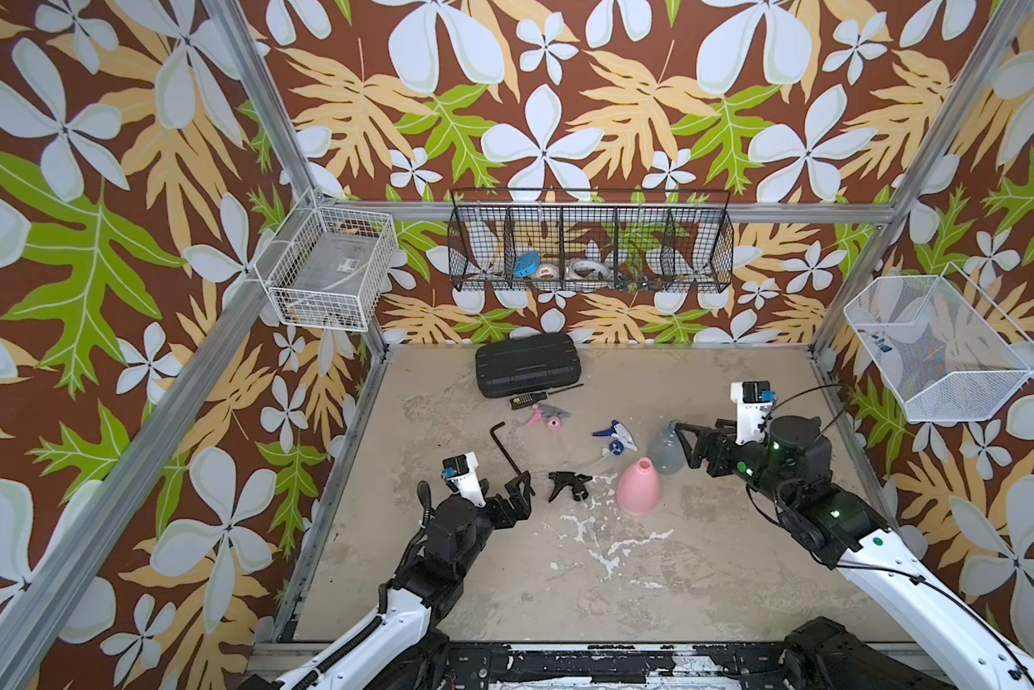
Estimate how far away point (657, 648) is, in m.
0.783
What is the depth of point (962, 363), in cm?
79.9
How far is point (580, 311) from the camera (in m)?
1.192
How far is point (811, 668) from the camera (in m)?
0.658
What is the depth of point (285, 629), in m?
0.820
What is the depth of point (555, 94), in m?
0.797
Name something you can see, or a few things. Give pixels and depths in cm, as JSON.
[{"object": "pink grey spray nozzle", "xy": [553, 416], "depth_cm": 106.8}, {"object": "white tape roll", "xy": [589, 268], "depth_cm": 100.6}, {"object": "blue tape roll", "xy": [527, 265], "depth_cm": 96.9}, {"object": "black plastic tool case", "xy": [533, 363], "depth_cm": 111.4}, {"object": "black yellow screwdriver", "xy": [527, 400], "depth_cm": 109.7}]
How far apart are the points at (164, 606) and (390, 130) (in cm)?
82.4
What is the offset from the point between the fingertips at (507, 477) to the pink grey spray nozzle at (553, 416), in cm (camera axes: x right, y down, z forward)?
7.5, -10.1, 22.4
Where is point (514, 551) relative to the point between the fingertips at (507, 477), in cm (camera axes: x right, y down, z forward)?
0.4, 15.8, 6.3
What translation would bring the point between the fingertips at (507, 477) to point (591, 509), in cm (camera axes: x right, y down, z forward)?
15.8, 8.2, 9.8
